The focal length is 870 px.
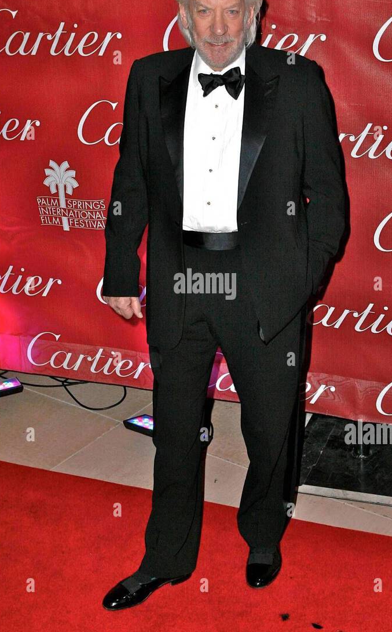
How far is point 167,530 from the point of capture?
2.48m

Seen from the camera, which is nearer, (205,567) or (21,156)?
(205,567)

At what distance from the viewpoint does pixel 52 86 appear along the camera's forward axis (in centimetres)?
336

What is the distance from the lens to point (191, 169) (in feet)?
7.09

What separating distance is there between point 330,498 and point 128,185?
1.39 m

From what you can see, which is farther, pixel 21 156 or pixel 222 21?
pixel 21 156

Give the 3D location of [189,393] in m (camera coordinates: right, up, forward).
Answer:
(-0.02, -0.21, 2.35)

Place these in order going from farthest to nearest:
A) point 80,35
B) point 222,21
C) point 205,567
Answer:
point 80,35 > point 205,567 > point 222,21

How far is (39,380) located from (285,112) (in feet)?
7.28

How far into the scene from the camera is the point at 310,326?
10.8ft

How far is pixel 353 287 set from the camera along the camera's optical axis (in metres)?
3.15

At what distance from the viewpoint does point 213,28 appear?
207cm

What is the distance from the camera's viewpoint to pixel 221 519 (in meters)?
2.92

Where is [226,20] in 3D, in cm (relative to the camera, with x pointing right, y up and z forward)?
(7, 70, 207)

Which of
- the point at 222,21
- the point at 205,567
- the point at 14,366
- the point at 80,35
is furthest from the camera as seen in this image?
the point at 14,366

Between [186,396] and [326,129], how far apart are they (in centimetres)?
79

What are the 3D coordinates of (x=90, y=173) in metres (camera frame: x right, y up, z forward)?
(-0.42, 0.56, 3.42)

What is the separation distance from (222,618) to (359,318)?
1.22 meters

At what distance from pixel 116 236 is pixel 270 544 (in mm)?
1027

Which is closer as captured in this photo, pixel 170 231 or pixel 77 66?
pixel 170 231

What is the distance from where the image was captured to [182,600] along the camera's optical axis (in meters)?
2.53

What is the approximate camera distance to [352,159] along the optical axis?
9.83ft

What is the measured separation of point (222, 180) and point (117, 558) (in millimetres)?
1287
